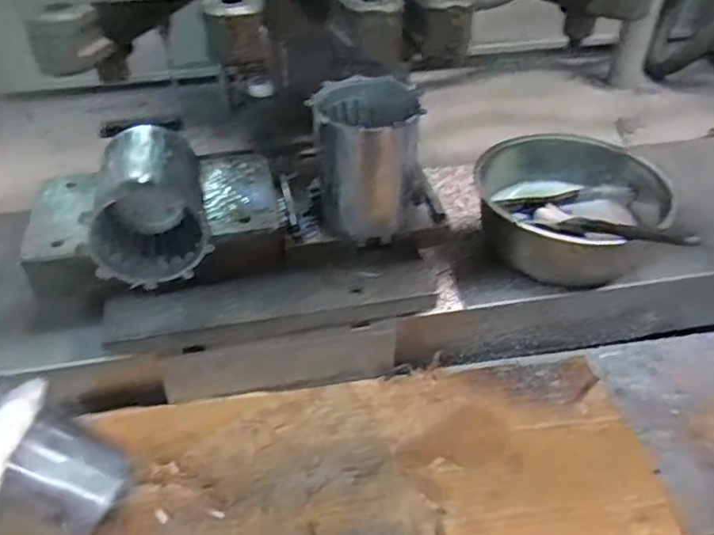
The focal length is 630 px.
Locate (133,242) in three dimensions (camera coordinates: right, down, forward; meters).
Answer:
(-0.192, -0.021, 0.542)

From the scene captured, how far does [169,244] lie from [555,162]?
411 mm

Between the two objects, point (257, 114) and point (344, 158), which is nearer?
point (344, 158)

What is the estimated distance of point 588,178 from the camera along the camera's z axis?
0.683m

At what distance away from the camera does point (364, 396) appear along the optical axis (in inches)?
22.86

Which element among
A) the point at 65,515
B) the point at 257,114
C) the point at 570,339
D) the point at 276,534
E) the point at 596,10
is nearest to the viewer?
the point at 596,10

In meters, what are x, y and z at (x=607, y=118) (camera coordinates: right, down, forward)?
(0.440, -0.263, 1.123)

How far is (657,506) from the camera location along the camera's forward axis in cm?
48.8

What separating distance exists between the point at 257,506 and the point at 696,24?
128.9 cm

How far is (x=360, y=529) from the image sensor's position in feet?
1.586

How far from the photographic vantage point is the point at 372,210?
0.564 m

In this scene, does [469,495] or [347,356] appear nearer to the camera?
[469,495]

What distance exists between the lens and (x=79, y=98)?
45.87 inches

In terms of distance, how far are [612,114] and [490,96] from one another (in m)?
0.218

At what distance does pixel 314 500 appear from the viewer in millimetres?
501

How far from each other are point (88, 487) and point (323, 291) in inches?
9.36

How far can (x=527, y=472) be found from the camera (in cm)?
52.2

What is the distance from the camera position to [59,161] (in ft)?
3.421

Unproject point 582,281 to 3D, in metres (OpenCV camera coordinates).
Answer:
(0.213, 0.013, 0.605)

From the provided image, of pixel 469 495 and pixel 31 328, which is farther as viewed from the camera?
pixel 31 328

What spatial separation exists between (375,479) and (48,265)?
0.329 meters

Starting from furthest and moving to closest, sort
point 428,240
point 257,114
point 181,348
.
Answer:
point 257,114, point 428,240, point 181,348

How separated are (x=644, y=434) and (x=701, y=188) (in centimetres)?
52.1
